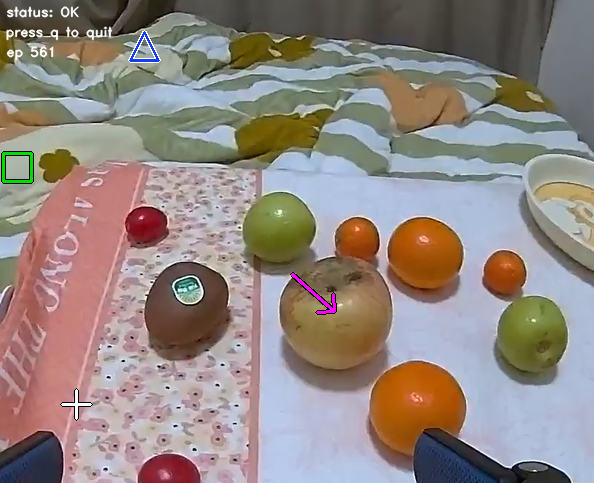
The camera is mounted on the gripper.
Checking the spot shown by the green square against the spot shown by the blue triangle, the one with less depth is the spot shown by the green square.
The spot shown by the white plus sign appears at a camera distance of 31cm.
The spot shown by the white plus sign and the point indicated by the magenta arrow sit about 17cm from each other.
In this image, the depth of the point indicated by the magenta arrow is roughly 32cm.
